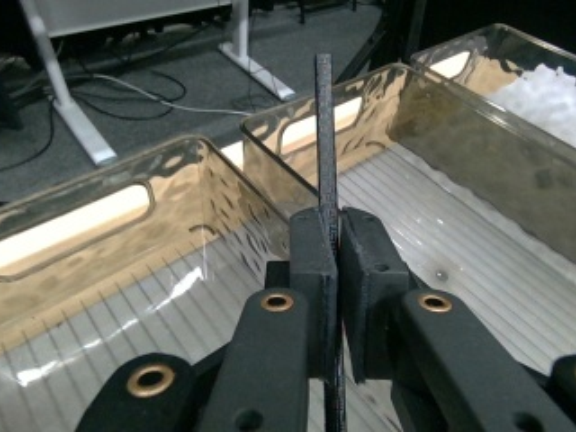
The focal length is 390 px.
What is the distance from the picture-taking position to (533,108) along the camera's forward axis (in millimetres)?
392

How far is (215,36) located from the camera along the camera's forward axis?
1.865 meters

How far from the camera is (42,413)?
0.611ft

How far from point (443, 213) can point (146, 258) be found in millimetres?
217

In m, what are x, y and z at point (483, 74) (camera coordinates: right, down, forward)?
(0.212, -0.153, 0.417)

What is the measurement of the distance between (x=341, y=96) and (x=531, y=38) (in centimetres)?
23.7

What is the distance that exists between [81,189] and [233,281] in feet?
0.323

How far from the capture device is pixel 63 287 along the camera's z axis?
0.221m

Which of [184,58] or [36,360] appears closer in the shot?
[36,360]

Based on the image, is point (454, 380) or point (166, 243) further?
point (166, 243)

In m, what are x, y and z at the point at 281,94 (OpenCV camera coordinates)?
(-0.025, -0.498, 1.602)

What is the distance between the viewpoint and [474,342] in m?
0.060

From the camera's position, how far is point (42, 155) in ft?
4.156

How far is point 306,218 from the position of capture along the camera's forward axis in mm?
97

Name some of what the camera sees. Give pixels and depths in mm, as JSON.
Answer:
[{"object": "thin black chopstick", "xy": [326, 135], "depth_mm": 111}]

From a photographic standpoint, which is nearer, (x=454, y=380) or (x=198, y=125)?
(x=454, y=380)

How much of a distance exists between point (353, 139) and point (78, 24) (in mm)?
1338

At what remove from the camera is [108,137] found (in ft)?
4.393
